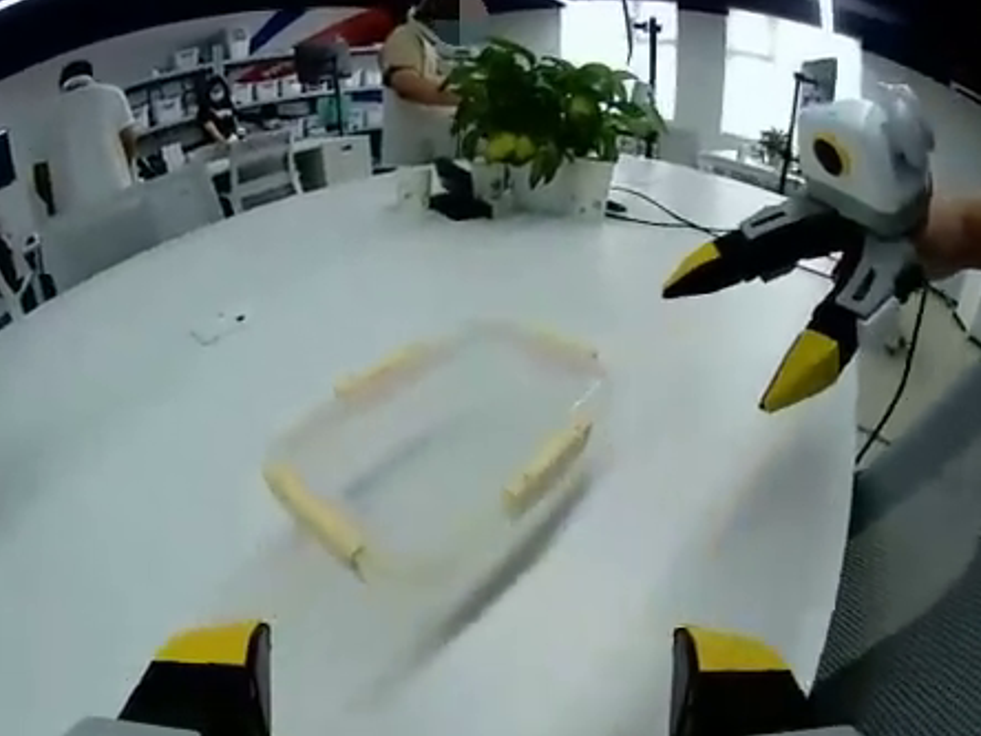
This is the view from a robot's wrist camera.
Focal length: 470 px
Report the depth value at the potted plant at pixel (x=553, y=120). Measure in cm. 65.4
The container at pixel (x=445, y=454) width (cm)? 13.1
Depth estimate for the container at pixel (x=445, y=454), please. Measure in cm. 30.5
